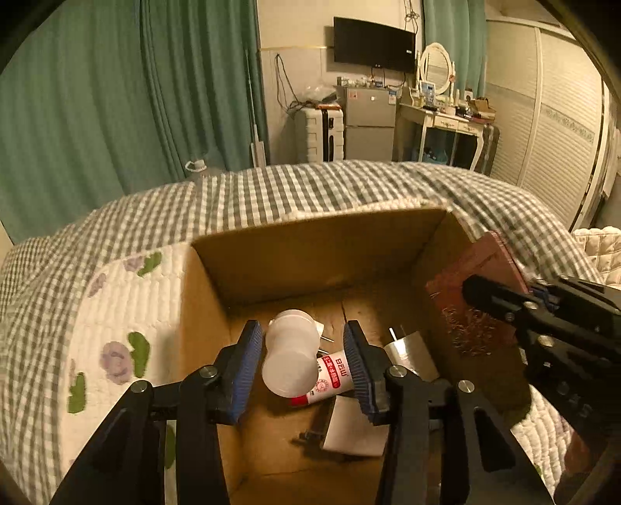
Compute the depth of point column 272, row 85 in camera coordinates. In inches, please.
It's 57.6in away.
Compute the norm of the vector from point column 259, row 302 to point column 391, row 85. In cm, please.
That's roughly 217.7cm.
